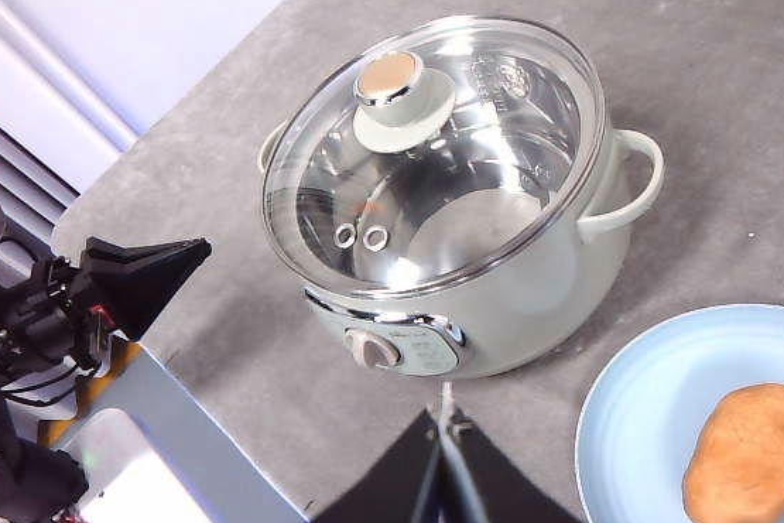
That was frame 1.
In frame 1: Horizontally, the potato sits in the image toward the right.
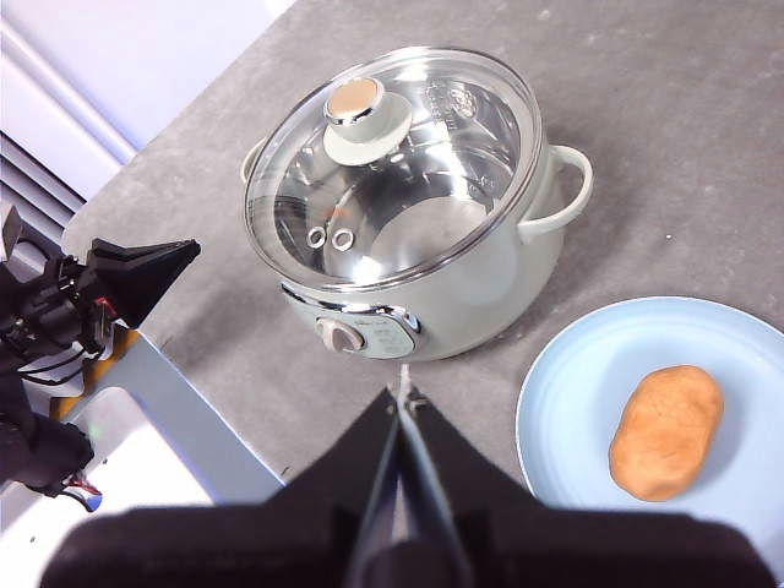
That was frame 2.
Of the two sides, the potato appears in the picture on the right.
